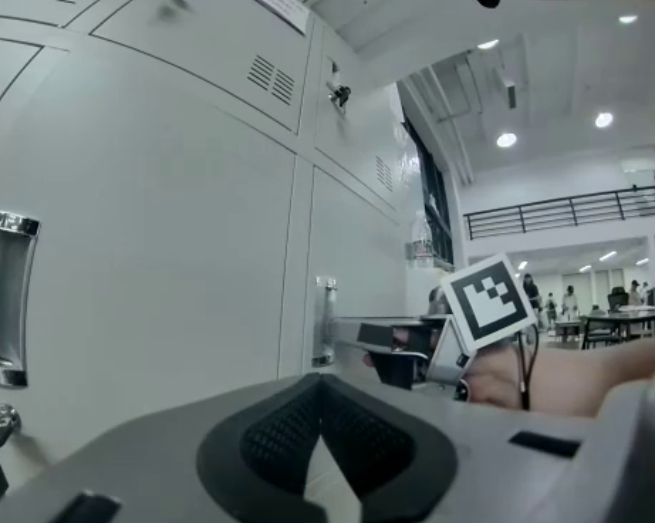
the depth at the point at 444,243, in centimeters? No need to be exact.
448 cm

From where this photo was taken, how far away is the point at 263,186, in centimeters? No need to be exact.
21 cm

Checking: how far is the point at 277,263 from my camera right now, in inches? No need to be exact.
8 in

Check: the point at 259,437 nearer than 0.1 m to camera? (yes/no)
yes

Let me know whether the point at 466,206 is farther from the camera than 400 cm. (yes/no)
yes

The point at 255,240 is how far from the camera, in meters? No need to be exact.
0.20 m

